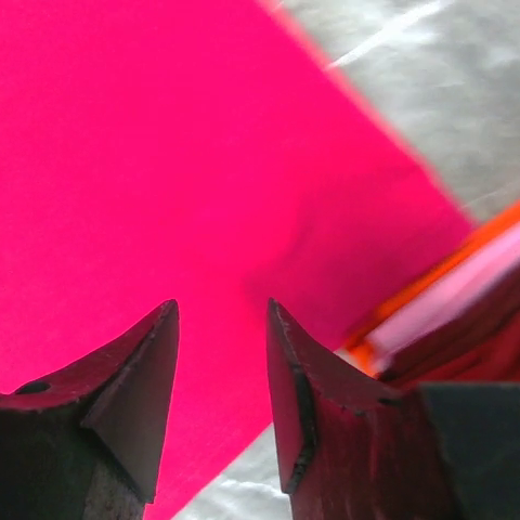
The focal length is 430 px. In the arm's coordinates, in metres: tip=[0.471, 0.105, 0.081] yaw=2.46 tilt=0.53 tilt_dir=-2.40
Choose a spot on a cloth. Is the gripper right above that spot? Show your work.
Cloth: at (95, 161)
Going straight down, the gripper lands at: (215, 251)
Offset right in the picture: about -0.053 m
Offset up in the picture: about 0.043 m
Picture right, in the arm's axes = (cos(yaw), sin(yaw)) = (cos(2.46), sin(2.46)) = (-0.777, 0.630)
Picture up, in the arm's axes = (-sin(yaw), cos(yaw)) = (-0.630, -0.777)
Move = offset right * picture right + offset up * picture up = -0.053 * (-0.777, 0.630) + 0.043 * (-0.630, -0.777) = (0.014, -0.067) m
New position = tip + move = (0.471, 0.105) + (0.014, -0.067) = (0.485, 0.038) m
Distance to move = sqrt(0.014^2 + (-0.067)^2) = 0.068 m
Lined up (within 0.02 m)? 0.068 >= 0.02, so no
